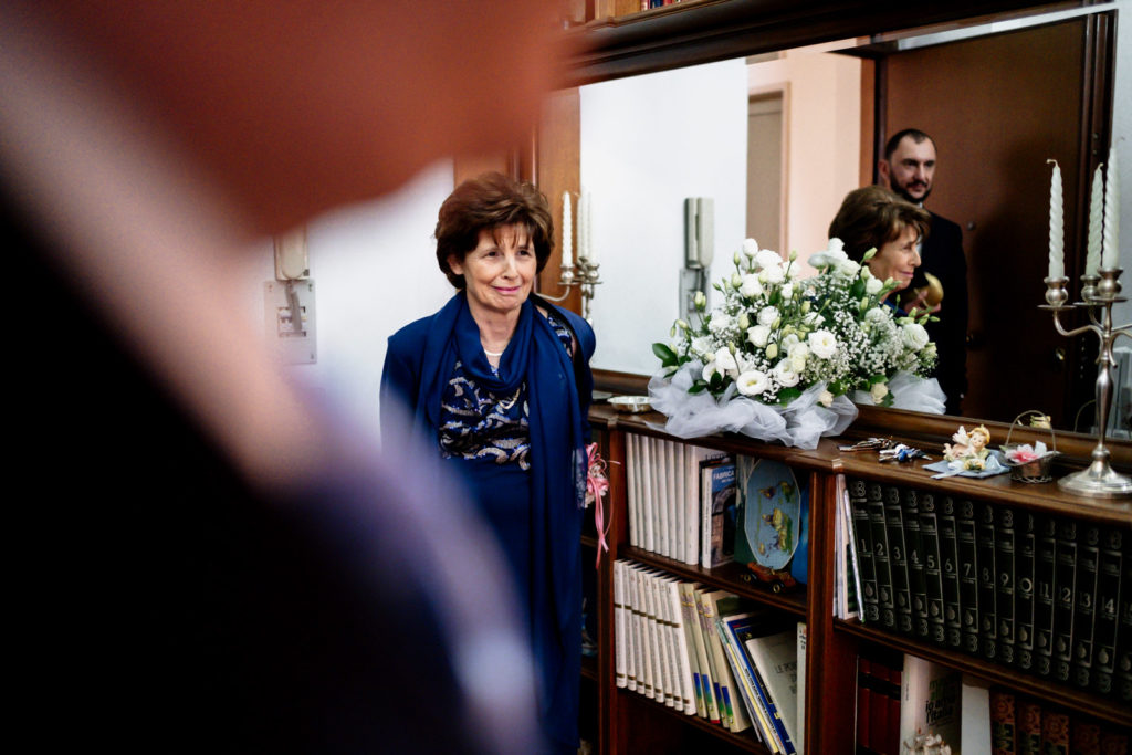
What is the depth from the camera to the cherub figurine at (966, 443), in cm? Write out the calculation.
Edge pixels: (943, 449), (988, 449)
Real size parallel to the image plane ≈ 7.5 cm
Size in the image = 988 − 943 = 45 px
Focal length ≈ 940 px
Depth = focal length × real size / size in the image = 940 × 7.5 / 45 = 156.7 cm
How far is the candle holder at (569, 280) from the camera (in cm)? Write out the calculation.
Edge pixels: (536, 292), (591, 320)
Real size parallel to the image plane ≈ 15.8 cm
Size in the image = √((591 − 536)² + (320 − 292)²) = 62 px
Depth = focal length × real size / size in the image = 940 × 15.8 / 62 = 239.5 cm
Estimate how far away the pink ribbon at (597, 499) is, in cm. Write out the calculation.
Edge pixels: (597, 444), (596, 567)
Real size parallel to the image plane ≈ 26.1 cm
Size in the image = √((597 − 596)² + (567 − 444)²) = 123 px
Depth = focal length × real size / size in the image = 940 × 26.1 / 123 = 199.5 cm
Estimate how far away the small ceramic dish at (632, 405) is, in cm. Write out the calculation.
Edge pixels: (610, 405), (651, 405)
Real size parallel to the image plane ≈ 9.6 cm
Size in the image = 651 − 610 = 41 px
Depth = focal length × real size / size in the image = 940 × 9.6 / 41 = 220.1 cm
